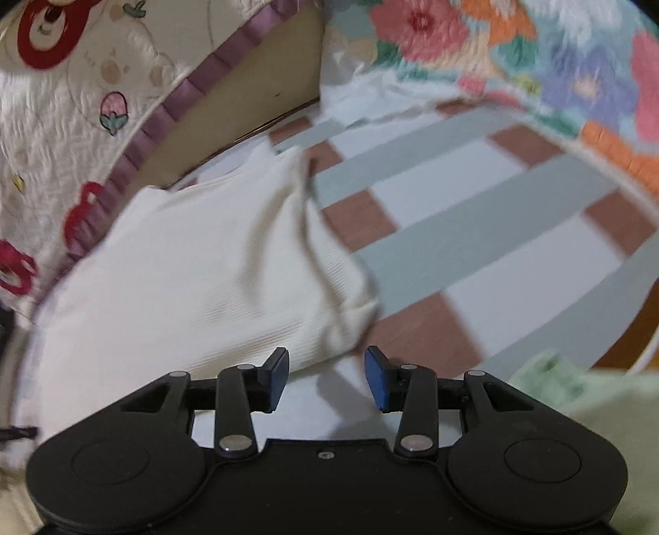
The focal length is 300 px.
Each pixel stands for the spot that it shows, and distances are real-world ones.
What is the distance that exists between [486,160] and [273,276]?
22.4 centimetres

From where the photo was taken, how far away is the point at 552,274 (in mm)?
166

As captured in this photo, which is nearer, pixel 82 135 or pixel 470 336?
pixel 470 336

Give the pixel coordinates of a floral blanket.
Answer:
(577, 70)

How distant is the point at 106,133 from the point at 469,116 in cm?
57.4

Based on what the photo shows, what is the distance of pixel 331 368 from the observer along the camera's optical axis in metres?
0.195

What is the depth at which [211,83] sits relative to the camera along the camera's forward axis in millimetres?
395

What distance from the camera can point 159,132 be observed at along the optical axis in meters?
0.430

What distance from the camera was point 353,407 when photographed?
174 mm

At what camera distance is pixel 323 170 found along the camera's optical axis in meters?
0.326

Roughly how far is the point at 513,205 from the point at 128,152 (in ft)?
1.913

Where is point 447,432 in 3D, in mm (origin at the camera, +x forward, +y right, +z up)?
(133, 61, -73)

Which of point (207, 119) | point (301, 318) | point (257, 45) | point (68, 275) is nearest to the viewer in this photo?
point (301, 318)

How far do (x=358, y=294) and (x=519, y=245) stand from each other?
0.123 meters

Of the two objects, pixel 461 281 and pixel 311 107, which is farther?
pixel 311 107

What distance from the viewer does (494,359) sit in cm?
15.6

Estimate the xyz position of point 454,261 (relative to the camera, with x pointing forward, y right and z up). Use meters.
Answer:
(0.203, 0.091, 0.018)

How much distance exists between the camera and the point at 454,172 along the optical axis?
25.2 cm
